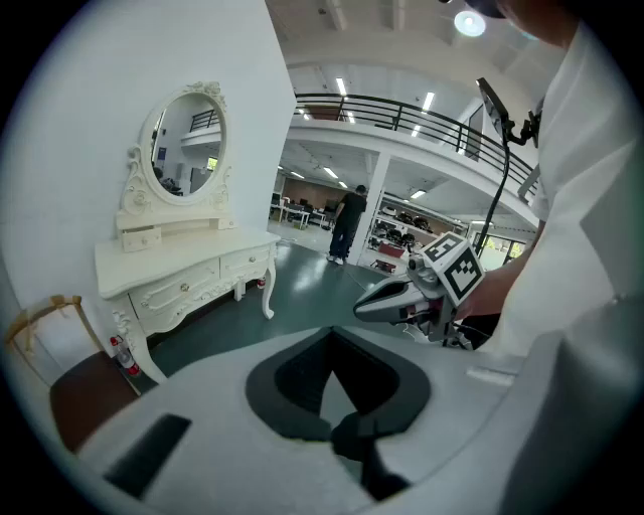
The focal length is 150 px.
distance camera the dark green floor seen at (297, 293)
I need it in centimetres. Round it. roughly 173 centimetres
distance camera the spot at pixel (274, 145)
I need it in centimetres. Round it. roughly 120 centimetres
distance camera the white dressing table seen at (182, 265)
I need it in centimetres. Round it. roughly 43 centimetres
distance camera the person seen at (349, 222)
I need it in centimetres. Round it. roughly 293 centimetres
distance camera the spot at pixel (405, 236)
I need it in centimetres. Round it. roughly 307 centimetres
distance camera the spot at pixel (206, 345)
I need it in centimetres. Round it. roughly 78 centimetres
